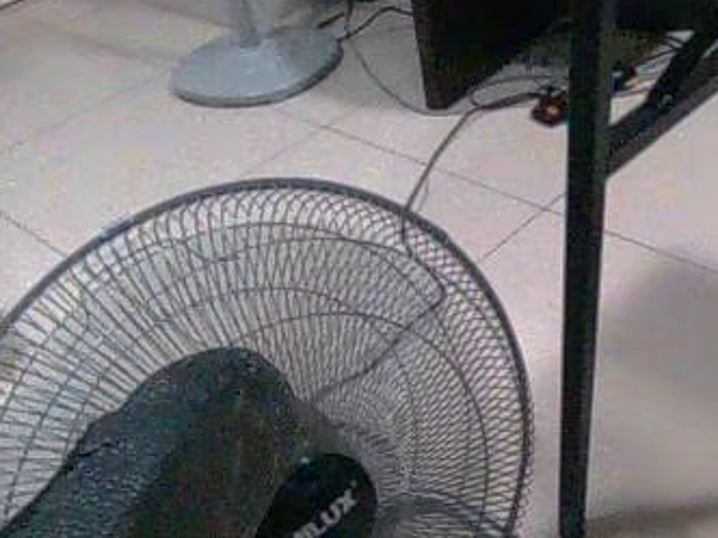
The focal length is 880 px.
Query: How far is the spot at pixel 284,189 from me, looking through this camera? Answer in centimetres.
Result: Approximately 58.0cm
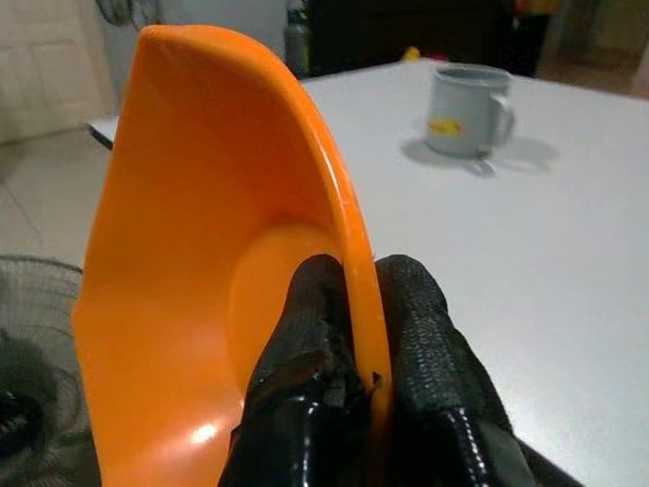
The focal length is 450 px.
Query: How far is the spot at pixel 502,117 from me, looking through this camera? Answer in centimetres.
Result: Approximately 46.7cm
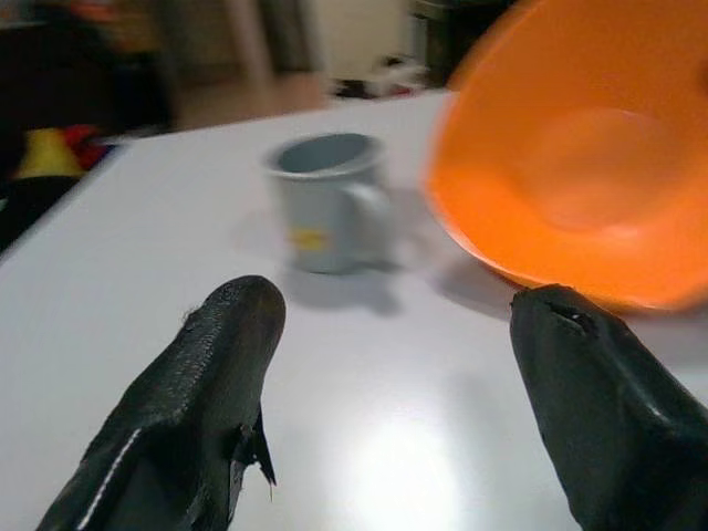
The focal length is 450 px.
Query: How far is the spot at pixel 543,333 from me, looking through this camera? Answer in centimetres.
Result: Approximately 8.5cm
